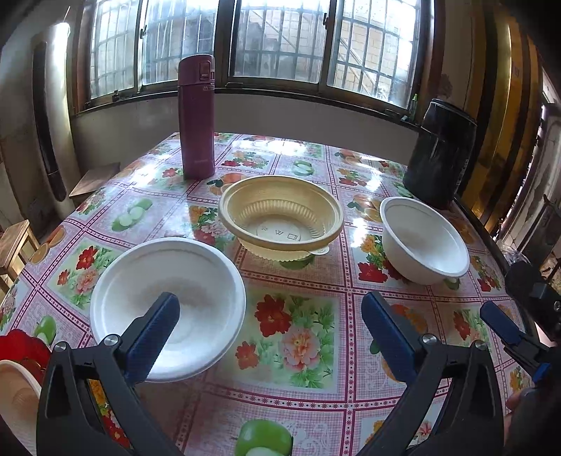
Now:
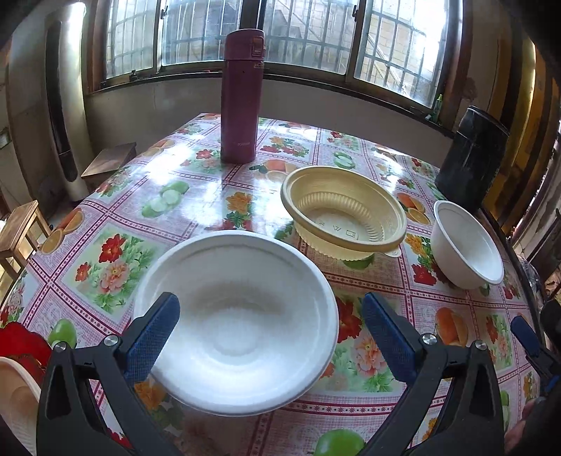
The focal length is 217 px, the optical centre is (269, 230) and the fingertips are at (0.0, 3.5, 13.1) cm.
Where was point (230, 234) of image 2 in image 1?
[168, 241]
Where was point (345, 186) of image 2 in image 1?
[290, 192]
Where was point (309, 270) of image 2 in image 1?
[226, 269]
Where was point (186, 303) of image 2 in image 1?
[135, 300]
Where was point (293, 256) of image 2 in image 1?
[216, 257]
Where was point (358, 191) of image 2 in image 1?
[303, 196]
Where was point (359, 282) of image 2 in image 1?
[293, 281]
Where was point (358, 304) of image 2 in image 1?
[290, 301]
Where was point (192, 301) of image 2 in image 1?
[139, 298]
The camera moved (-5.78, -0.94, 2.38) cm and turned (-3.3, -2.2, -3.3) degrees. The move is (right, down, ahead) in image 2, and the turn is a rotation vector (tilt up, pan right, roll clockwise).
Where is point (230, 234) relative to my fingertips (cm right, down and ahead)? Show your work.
Same point in image 1: (168, 241)
Lens distortion: too large to triangulate
Depth ≈ 16.6 cm
Right of the camera = (x - centre x) · depth / focal length = (230 - 269) · 16.6 / 217 = -3.0 cm
Down from the camera = (y - centre y) · depth / focal length = (234 - 230) · 16.6 / 217 = 0.3 cm
From the fingertips = (right, down, depth) - fingertips = (-3.0, 0.3, 16.6) - (0.0, 3.5, 13.1) = (-3.0, -3.2, 3.5) cm
Between the fingers? no
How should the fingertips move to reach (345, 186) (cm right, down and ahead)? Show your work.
Same point in image 1: (290, 192)
Lens distortion: too large to triangulate
Depth ≈ 27.3 cm
Right of the camera ≈ 10.2 cm
Down from the camera ≈ -5.8 cm
From the fingertips = (right, down, depth) - fingertips = (10.2, -5.8, 27.3) - (0.0, 3.5, 13.1) = (10.2, -9.3, 14.2) cm
Between the fingers? no
